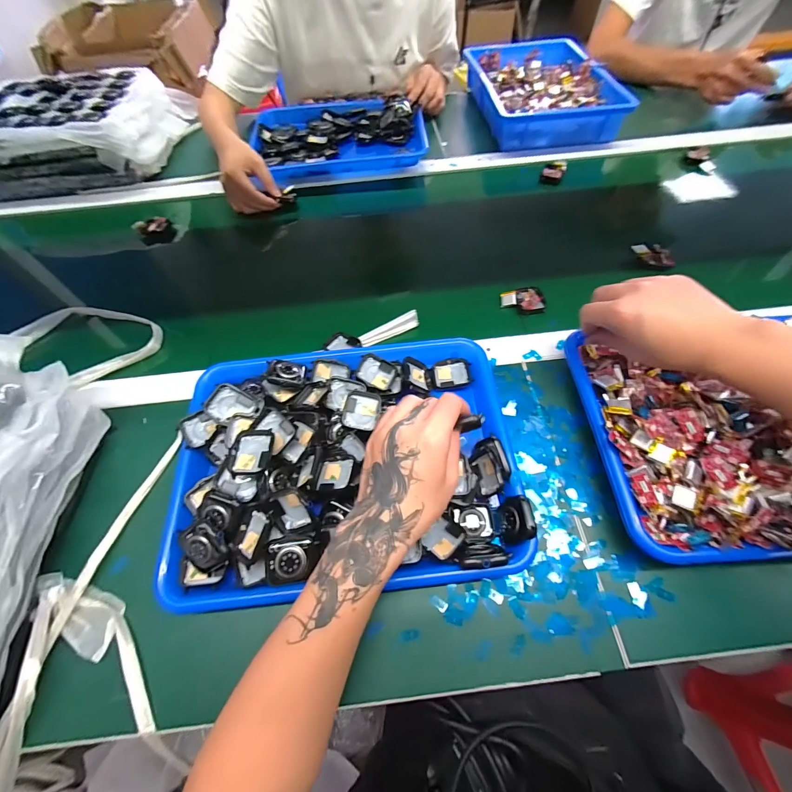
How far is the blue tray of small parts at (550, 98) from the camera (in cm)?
71.5
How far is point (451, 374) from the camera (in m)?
0.405
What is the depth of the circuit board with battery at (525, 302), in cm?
47.2
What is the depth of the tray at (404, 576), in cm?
34.7
